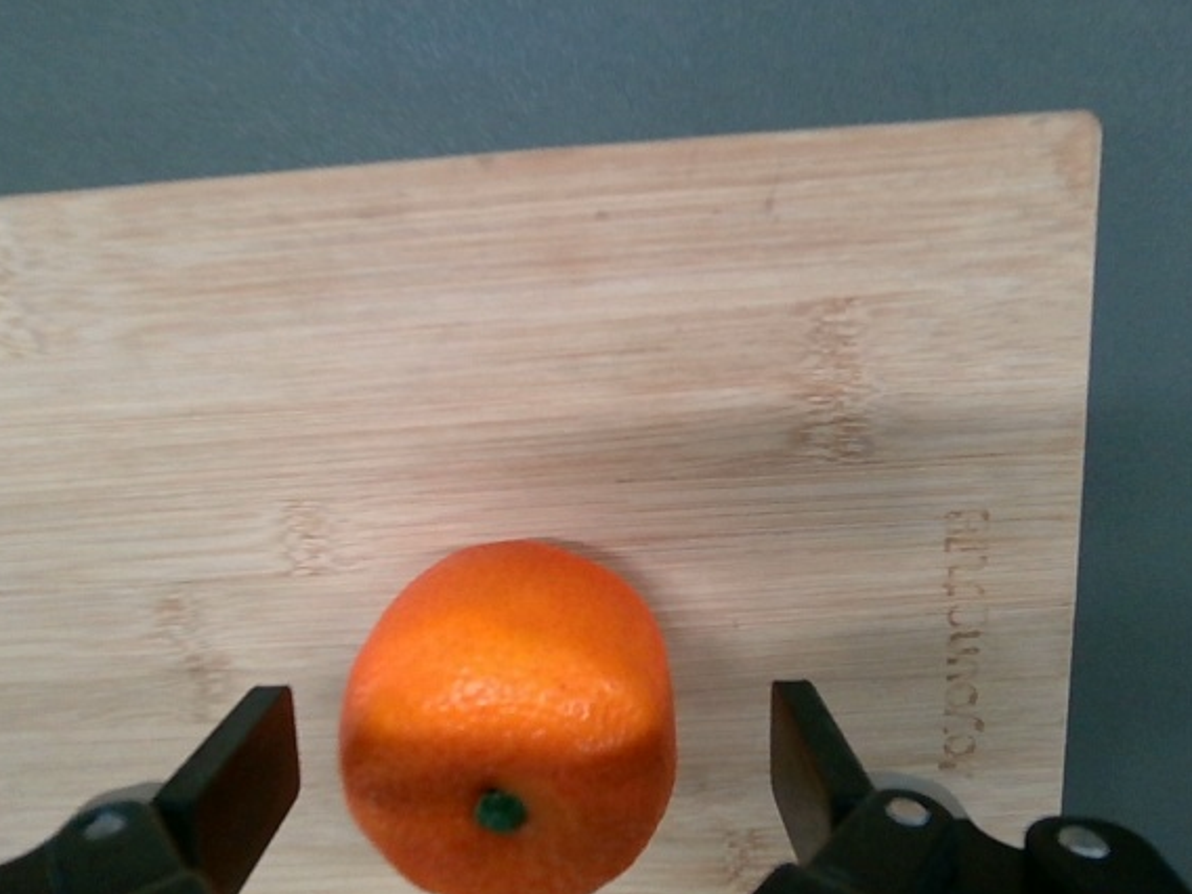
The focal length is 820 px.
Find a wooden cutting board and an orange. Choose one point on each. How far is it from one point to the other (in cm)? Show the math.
Wooden cutting board: pixel (771, 372), depth ≈ 17.9 cm
Orange: pixel (508, 718), depth ≈ 14.0 cm
Difference across the image ≈ 8.2 cm
Depth difference = 17.9 − 14.0 = 3.9 cm
Distance = √(difference across the image² + depth difference²) = √(8.2² + 3.9²) = 9.1 cm
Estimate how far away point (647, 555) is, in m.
0.19
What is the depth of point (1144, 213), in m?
0.18
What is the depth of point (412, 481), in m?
0.19
